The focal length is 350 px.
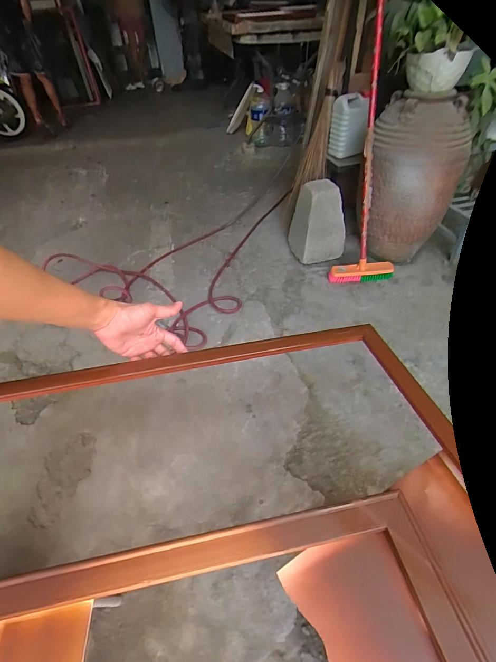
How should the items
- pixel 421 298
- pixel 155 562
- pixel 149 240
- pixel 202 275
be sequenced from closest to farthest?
pixel 155 562 < pixel 421 298 < pixel 202 275 < pixel 149 240

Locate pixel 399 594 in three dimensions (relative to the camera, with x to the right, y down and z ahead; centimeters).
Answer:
(15.9, 27.5, 36.4)

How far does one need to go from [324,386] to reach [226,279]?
71.2 centimetres

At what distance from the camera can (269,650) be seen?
2.178ft

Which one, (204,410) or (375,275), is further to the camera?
(375,275)

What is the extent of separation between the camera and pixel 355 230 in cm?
177.8

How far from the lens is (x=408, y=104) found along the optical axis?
1.194m

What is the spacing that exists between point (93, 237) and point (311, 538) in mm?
2033

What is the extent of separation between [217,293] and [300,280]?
0.371m

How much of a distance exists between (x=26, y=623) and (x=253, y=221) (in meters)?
1.815

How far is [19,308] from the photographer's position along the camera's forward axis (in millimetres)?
391

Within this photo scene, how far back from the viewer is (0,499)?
0.899 m

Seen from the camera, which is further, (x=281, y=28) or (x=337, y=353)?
(x=281, y=28)

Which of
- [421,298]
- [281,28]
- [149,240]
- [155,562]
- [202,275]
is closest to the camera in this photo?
[155,562]

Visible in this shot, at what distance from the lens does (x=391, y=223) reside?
139.8cm

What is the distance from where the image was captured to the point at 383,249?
152.3 centimetres

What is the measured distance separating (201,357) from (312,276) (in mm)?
1067

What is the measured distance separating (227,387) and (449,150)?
1.122 metres

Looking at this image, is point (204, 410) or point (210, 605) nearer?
point (210, 605)

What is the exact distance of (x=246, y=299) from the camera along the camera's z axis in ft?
4.679

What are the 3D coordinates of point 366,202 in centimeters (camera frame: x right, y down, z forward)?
(46.7, -50.5, 137.0)

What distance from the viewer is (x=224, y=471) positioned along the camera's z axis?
91.1cm

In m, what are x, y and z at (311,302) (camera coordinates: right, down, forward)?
(0.253, -0.113, 1.395)
